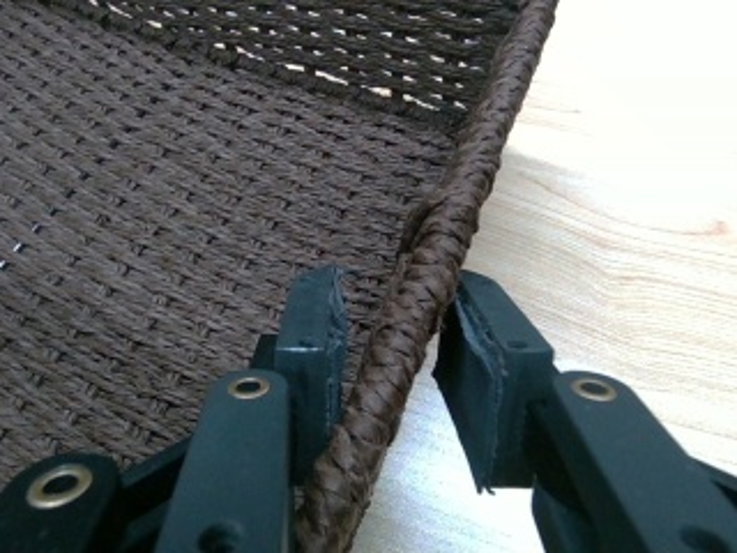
How far from the camera would you say the spot at pixel [344, 459] is in inches?

about 3.0 in

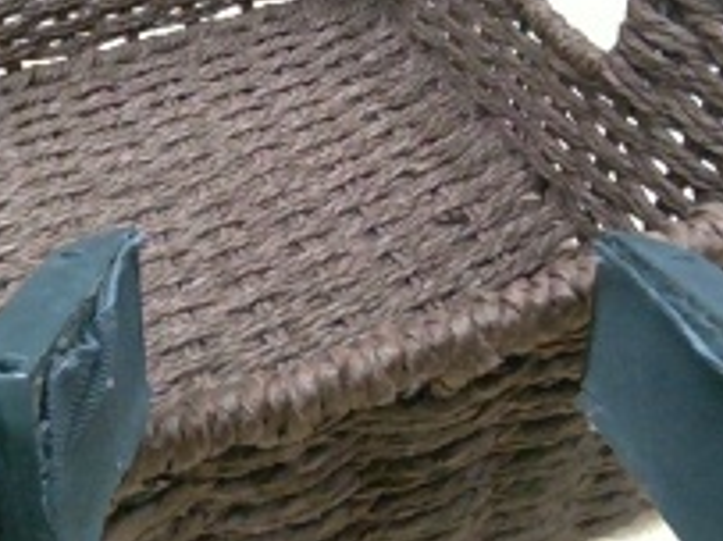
How far from the camera would you say the spot at pixel [464, 158] is in inches?

about 11.4 in

